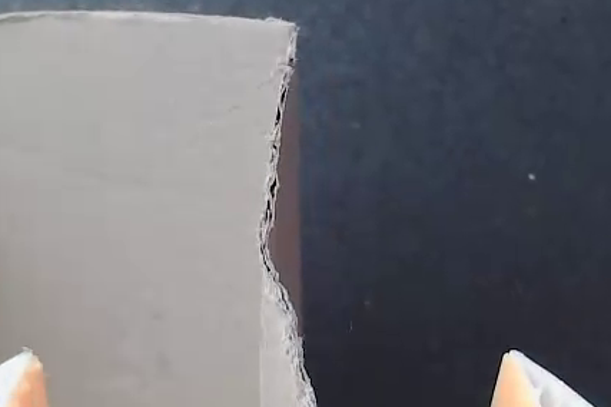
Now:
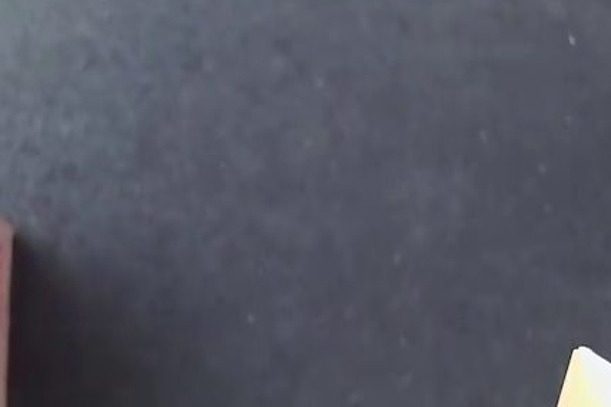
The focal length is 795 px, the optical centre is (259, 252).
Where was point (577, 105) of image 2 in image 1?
out of view
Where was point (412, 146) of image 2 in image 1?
out of view
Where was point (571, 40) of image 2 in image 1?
out of view
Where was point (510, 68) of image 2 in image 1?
out of view
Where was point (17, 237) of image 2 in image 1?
out of view
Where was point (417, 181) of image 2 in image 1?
out of view
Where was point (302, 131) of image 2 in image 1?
out of view
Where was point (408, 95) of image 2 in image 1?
out of view
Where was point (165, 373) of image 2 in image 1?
out of view
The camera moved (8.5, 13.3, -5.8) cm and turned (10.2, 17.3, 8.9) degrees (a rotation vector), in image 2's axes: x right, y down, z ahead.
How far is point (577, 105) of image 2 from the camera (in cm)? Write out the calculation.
Match in image 1: out of view, so can't triangulate
Depth: about 31.1 cm
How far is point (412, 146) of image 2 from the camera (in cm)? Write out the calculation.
Match in image 1: out of view, so can't triangulate
Depth: about 31.4 cm
